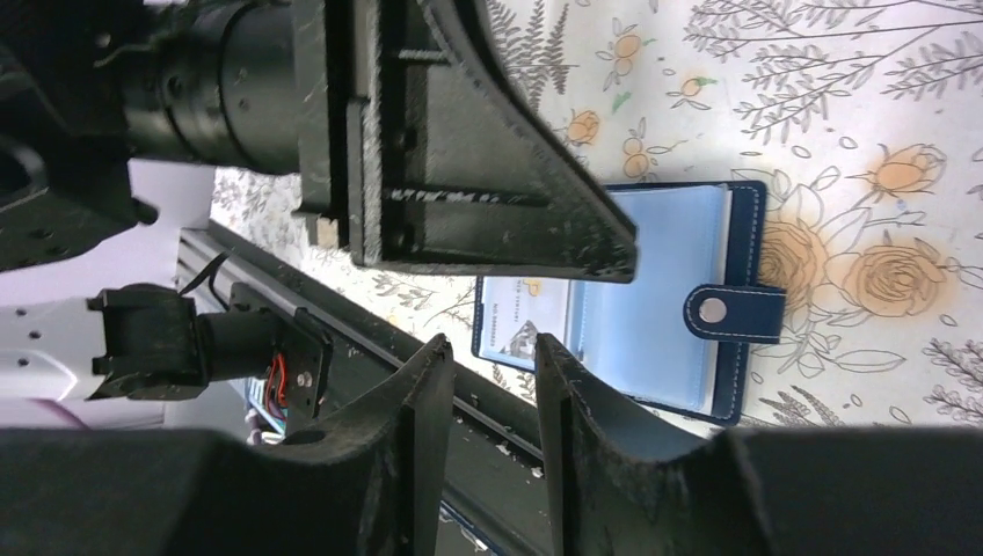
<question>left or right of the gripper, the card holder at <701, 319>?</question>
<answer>right</answer>
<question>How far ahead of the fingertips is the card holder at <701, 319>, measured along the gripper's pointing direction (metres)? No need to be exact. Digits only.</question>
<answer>0.03</answer>
